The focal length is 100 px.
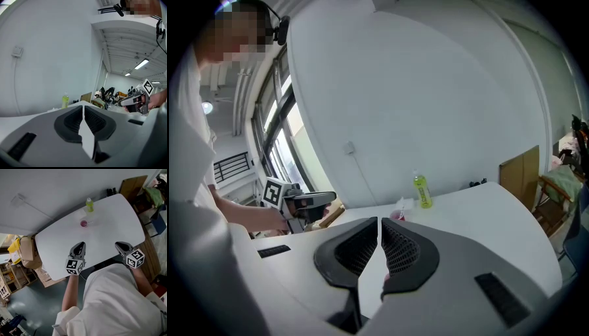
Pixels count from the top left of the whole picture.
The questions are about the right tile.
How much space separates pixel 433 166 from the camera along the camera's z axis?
615 millimetres

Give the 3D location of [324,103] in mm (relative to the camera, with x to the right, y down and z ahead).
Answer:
(-465, -551, 685)

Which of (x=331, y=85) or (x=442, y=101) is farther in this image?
(x=331, y=85)

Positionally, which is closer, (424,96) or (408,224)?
(408,224)

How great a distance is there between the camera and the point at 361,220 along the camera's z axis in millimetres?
92

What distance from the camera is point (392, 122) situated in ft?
1.99

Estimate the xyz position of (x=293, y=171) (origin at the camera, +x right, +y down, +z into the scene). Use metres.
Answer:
(-1.596, 0.046, 1.519)

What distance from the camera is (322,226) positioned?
743 mm

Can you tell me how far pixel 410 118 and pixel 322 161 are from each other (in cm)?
81.2

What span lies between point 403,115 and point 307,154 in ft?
4.80

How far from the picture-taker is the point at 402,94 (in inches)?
20.93

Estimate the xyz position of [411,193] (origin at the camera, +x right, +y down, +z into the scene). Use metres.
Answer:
(0.242, 0.187, 0.717)

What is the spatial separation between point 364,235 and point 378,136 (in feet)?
2.13

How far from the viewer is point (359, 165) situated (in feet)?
2.54

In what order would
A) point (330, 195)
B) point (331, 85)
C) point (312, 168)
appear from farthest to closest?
point (312, 168), point (331, 85), point (330, 195)

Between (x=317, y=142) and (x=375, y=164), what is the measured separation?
0.58m

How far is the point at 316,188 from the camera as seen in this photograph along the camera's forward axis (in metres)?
1.48

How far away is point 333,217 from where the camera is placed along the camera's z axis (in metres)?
0.83

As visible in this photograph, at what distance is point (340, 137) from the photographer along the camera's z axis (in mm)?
741

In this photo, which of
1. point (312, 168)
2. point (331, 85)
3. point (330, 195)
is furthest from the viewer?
point (312, 168)

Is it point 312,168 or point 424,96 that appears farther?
point 312,168

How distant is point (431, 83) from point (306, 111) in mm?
1062

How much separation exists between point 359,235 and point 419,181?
432 mm
